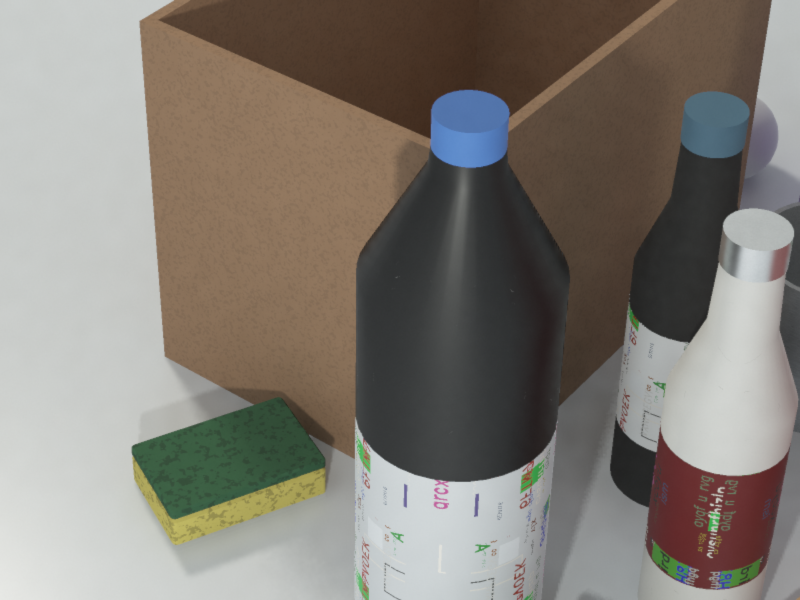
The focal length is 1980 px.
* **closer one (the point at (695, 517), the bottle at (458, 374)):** The bottle at (458, 374)
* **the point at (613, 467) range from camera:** 105.0 cm
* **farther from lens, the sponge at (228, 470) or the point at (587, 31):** The point at (587, 31)
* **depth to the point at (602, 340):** 111.2 cm
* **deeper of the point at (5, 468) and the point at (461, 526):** The point at (5, 468)
